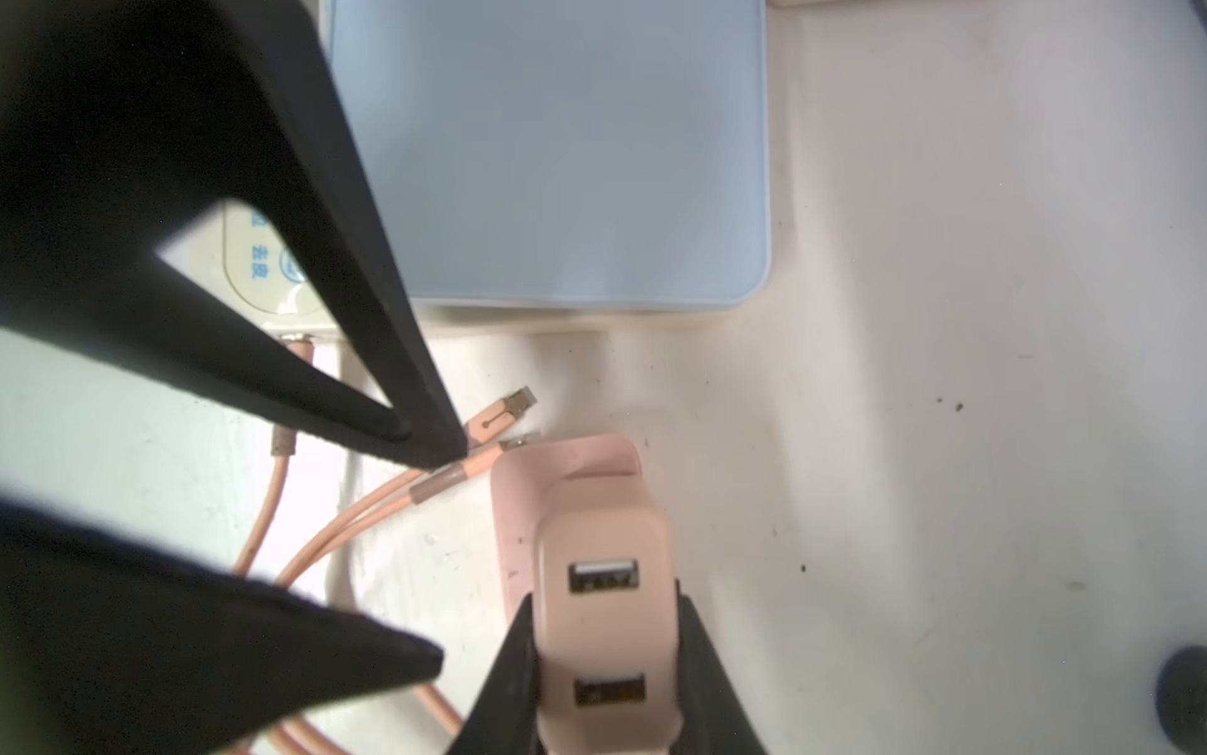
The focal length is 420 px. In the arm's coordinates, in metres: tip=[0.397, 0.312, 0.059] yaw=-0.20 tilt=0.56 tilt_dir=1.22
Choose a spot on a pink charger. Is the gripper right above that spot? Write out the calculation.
Pink charger: at (604, 523)
Going straight down, the gripper lands at: (610, 616)
Error right in the picture ≈ -0.003 m
Error up in the picture ≈ 0.025 m
Picture right, in the arm's axes = (cos(yaw), sin(yaw)) = (cos(-0.20), sin(-0.20)) = (0.980, -0.199)
Picture up, in the arm's axes = (-sin(yaw), cos(yaw)) = (0.199, 0.980)
Move = error right · picture right + error up · picture up = -0.003 · (0.980, -0.199) + 0.025 · (0.199, 0.980) = (0.002, 0.025) m
New position = tip + move = (0.397, 0.312) + (0.002, 0.025) = (0.399, 0.337) m
Distance to move = √(0.002² + 0.025²) = 0.025 m
Lined up (within 0.02 m)? 0.025 ≥ 0.02, so no
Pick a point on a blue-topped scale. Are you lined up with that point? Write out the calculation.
Blue-topped scale: at (555, 150)
Going straight down, the gripper lands at: (610, 616)
Error right in the picture ≈ -0.014 m
Error up in the picture ≈ 0.111 m
Picture right, in the arm's axes = (cos(yaw), sin(yaw)) = (cos(-0.20), sin(-0.20)) = (0.980, -0.199)
Picture up, in the arm's axes = (-sin(yaw), cos(yaw)) = (0.199, 0.980)
Move = error right · picture right + error up · picture up = -0.014 · (0.980, -0.199) + 0.111 · (0.199, 0.980) = (0.008, 0.112) m
New position = tip + move = (0.397, 0.312) + (0.008, 0.112) = (0.405, 0.424) m
Distance to move = √(0.008² + 0.112²) = 0.112 m
Lined up (within 0.02 m)? 0.112 ≥ 0.02, so no
